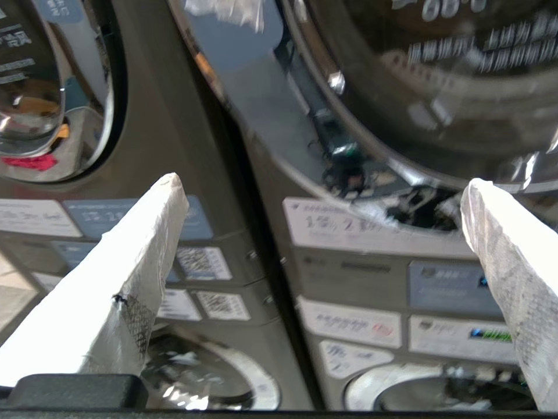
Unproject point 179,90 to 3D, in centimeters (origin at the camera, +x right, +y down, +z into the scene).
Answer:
(-13.3, -16.0, 52.1)

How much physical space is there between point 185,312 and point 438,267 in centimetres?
52.6

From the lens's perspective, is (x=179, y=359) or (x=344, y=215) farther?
(x=179, y=359)

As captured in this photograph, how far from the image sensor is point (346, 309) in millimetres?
662

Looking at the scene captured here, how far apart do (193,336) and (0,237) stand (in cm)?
46.2

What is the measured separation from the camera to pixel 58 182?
646 millimetres

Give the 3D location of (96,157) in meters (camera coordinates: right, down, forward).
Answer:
(-0.273, -0.078, 0.582)

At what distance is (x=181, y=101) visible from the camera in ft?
1.729

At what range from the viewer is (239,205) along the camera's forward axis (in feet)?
2.125

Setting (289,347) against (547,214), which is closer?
(547,214)

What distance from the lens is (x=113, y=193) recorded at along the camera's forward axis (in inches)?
24.75

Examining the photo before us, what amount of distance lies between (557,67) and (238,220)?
1.597 feet

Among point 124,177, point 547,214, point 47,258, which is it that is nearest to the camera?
point 547,214

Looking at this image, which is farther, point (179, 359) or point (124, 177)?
point (179, 359)

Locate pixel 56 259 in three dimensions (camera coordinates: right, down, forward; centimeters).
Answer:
(-46.9, 10.6, 81.5)

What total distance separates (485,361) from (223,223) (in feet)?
1.668

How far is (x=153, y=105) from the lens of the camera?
521 mm

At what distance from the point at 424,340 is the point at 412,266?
0.186 meters

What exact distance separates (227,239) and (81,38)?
35.7 cm

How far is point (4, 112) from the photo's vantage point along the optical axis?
0.600m

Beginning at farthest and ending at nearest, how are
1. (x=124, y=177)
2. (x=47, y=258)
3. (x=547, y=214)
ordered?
(x=47, y=258) > (x=124, y=177) > (x=547, y=214)

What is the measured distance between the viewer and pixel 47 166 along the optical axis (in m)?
0.627

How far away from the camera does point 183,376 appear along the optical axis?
104.3 centimetres
